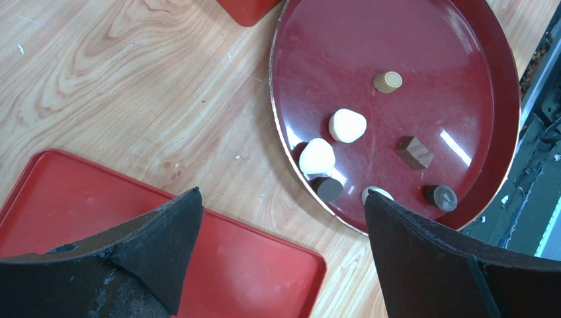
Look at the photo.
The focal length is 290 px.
Input: How far off is the red lid at 254,277 from the hand's fingertips in millimeters?
Output: around 135 millimetres
Input: How far in front of the end effector tip, along its axis, is the cream heart at 316,162 in millimeters?
Output: around 76 millimetres
Input: Left/right offset of the cream heart at 316,162 with respect to the end effector in millimeters?
Output: 28 millimetres to the right
